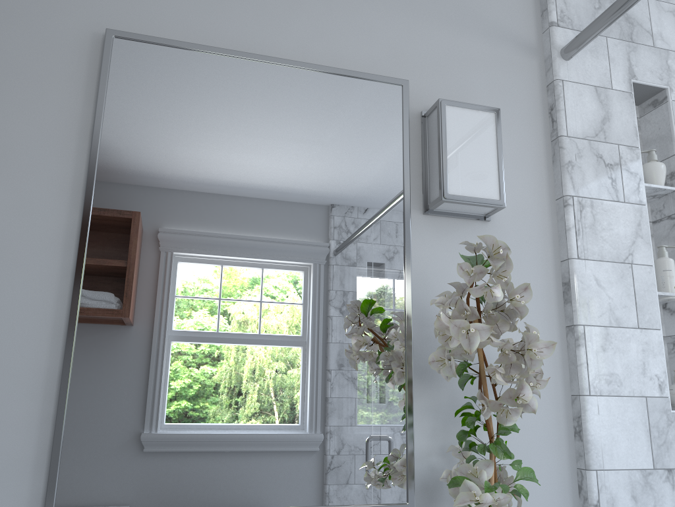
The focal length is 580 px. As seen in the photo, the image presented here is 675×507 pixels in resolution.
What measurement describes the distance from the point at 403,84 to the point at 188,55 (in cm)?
51

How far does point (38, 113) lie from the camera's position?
3.92 ft

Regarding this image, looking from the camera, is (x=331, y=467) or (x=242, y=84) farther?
(x=242, y=84)

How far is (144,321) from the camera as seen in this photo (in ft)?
3.71

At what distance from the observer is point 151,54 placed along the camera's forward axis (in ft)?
4.14

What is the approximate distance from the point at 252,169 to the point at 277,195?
3.1 inches

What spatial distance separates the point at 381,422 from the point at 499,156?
663 mm

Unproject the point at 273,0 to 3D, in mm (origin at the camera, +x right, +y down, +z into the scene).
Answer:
(-153, -609, 1407)

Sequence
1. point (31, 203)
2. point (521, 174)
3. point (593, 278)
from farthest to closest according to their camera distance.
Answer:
point (593, 278)
point (521, 174)
point (31, 203)

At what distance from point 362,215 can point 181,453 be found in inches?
24.2

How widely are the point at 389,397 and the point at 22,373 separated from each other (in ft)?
2.34

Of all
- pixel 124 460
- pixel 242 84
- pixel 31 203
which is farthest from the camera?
pixel 242 84

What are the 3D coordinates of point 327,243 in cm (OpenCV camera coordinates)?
(-2, -2, 127)

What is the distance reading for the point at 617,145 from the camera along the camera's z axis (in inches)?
193

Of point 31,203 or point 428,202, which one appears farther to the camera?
point 428,202

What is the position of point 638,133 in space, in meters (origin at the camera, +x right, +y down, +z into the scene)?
(2.49, -0.99, 4.83)

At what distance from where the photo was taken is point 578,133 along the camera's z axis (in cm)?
516

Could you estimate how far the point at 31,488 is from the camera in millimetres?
1039

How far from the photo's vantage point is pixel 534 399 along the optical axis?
1.05m

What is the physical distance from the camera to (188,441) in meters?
1.10

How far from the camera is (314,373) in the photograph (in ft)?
3.93

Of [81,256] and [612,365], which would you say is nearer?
[81,256]

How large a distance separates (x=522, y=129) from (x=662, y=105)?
13.3ft
